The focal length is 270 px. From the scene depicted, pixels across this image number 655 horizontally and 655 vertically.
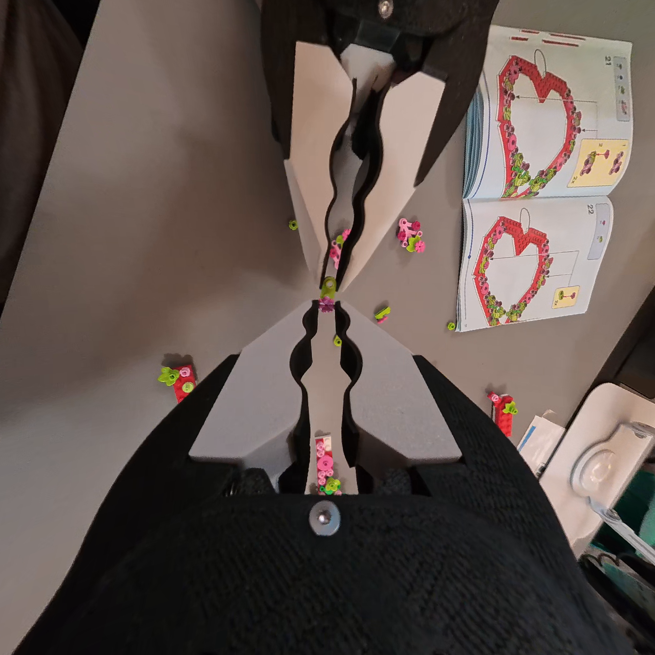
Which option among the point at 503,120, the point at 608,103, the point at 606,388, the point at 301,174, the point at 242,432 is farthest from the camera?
the point at 606,388

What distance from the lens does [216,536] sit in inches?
1.89

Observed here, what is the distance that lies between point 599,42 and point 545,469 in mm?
456

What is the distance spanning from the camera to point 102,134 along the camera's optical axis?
0.585ft

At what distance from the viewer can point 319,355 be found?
0.824 feet

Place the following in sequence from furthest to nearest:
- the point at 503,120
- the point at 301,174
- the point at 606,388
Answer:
the point at 606,388 > the point at 503,120 > the point at 301,174

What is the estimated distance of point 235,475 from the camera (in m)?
0.062

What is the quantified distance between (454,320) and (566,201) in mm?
159

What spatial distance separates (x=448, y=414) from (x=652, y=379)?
50.7cm

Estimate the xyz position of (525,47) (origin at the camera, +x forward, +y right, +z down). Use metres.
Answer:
(0.224, 0.162, -0.229)

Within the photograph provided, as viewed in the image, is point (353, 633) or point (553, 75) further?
point (553, 75)

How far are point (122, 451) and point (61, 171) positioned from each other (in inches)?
8.28

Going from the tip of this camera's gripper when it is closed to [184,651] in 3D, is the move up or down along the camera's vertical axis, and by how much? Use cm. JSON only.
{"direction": "down", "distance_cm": 5.7}

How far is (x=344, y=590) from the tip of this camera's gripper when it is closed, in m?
0.124

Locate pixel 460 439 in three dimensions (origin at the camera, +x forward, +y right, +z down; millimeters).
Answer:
(68, 33, 28)

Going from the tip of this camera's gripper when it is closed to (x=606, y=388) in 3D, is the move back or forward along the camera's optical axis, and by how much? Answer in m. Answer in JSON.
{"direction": "forward", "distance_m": 0.194}

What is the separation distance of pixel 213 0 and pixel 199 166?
9.8 centimetres

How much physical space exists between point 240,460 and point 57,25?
0.348 metres

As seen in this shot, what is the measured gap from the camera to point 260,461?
0.215 ft

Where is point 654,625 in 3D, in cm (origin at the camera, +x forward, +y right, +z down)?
(112.2, 133.6, 121.6)

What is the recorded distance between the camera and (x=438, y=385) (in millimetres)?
84

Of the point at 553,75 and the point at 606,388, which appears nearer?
the point at 553,75

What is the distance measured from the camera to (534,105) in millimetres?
225

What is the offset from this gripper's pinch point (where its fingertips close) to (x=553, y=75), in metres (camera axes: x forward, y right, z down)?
(0.076, 0.189, -0.197)

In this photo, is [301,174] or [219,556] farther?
[301,174]

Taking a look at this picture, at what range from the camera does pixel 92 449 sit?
222 mm

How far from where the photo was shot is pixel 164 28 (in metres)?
0.174
